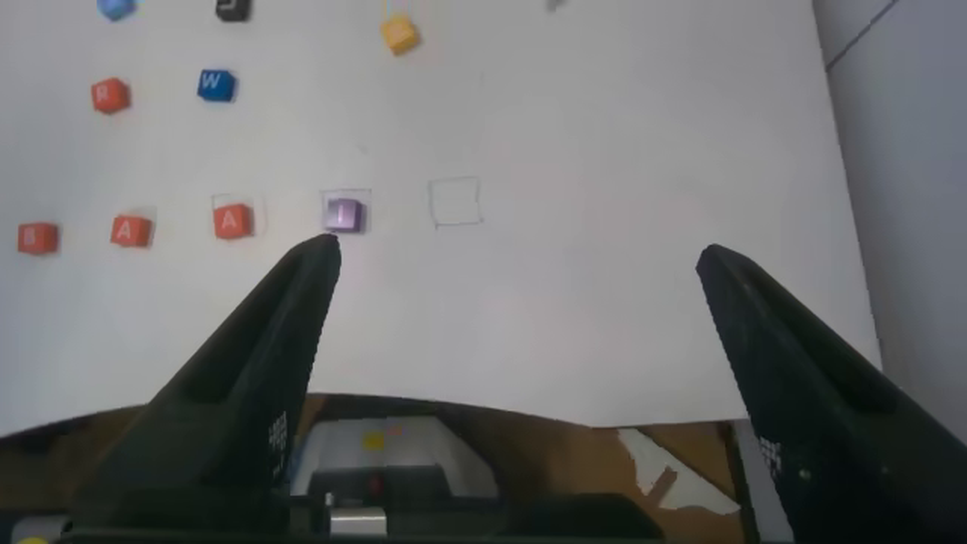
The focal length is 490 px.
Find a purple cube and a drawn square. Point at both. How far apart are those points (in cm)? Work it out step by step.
Purple cube: pixel (343, 210), depth ~ 48.7 cm
Drawn square: pixel (455, 191), depth ~ 48.5 cm
Gap across the image ~ 11.3 cm
Depth gap = 48.7 - 48.5 = 0.2 cm
Total distance = sqrt(gap across the image**2 + depth gap**2) = sqrt(11.3**2 + 0.2**2) = 11.3 cm
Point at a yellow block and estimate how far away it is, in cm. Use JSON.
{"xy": [401, 35], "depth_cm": 49.9}
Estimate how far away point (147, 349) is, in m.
0.499
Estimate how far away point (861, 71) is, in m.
0.442
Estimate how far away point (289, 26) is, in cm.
53.6
